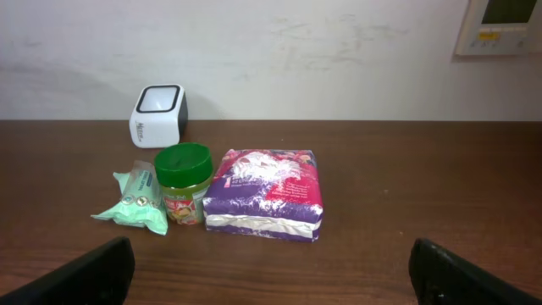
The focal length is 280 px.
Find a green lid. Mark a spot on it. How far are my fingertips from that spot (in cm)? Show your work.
Where the fingertips would meet: at (267, 252), depth ≈ 9.5 cm
Green lid: at (183, 164), depth ≈ 30.9 cm
Ahead = object depth - fingertip depth = 30.9 - 9.5 = 21.4 cm
Right of the fingertips ≈ -9.5 cm
Down from the fingertips ≈ -2.0 cm
Straight-line distance = √(ahead² + right² + down²) = √(21.4² + (-9.5)² + (-2.0)²) = 23.5 cm
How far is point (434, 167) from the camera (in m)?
0.449
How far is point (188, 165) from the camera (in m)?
0.307
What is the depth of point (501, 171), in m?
0.436
